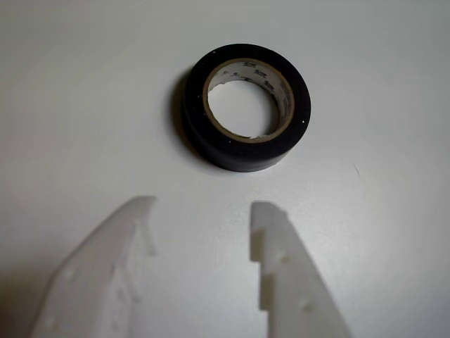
Q1. Quick one: is the tape roll under 6 cm wide?
A1. Nope

